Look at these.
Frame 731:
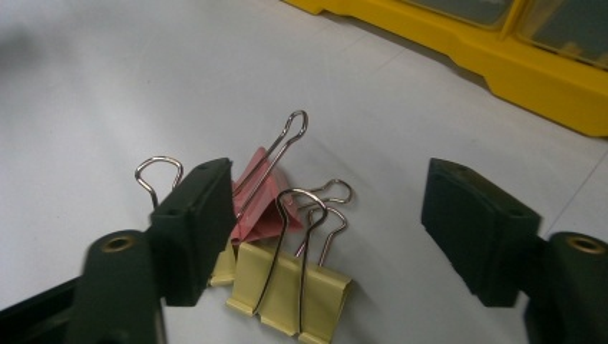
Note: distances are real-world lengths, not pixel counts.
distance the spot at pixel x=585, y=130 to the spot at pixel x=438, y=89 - 0.071 m
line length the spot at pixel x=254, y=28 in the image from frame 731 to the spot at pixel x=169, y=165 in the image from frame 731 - 0.134 m
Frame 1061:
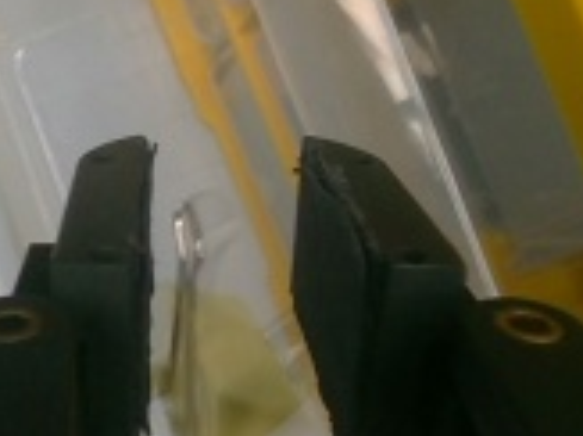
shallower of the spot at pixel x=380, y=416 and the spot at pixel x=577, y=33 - the spot at pixel x=380, y=416
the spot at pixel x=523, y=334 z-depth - 0.080 m
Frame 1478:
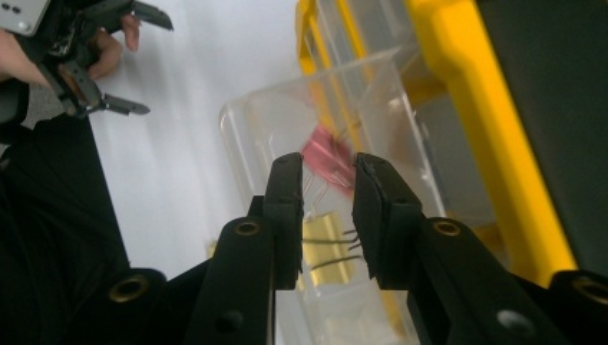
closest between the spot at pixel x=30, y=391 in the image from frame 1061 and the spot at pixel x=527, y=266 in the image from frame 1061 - the spot at pixel x=30, y=391 in the image from frame 1061
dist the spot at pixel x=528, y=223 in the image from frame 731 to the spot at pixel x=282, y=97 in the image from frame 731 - 0.151 m
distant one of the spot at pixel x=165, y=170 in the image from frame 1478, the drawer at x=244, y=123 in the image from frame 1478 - the spot at pixel x=165, y=170 in the image from frame 1478
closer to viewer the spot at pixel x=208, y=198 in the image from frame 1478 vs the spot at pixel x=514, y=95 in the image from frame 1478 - the spot at pixel x=514, y=95 in the image from frame 1478
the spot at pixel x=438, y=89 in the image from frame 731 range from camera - 0.182 m
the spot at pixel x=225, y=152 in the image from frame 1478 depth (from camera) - 0.421 m
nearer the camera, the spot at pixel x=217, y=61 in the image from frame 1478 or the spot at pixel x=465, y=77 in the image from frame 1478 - the spot at pixel x=465, y=77 in the image from frame 1478
